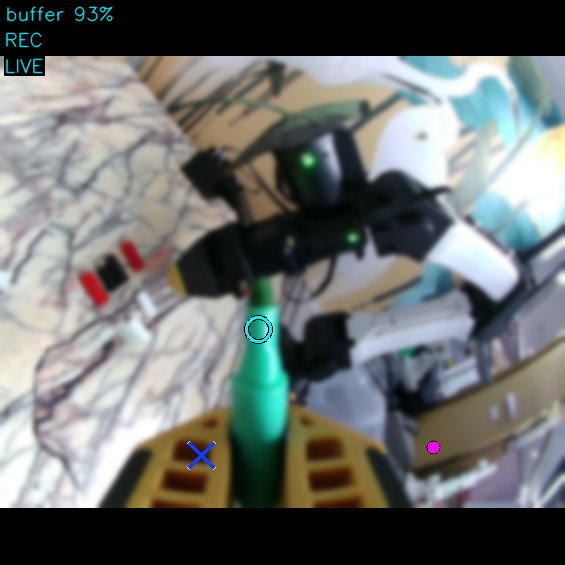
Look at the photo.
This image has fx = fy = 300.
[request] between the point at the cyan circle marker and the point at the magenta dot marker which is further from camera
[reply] point at the magenta dot marker
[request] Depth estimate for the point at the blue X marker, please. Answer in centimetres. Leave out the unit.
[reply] 7.0
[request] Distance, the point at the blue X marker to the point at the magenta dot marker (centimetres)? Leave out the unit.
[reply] 342.9
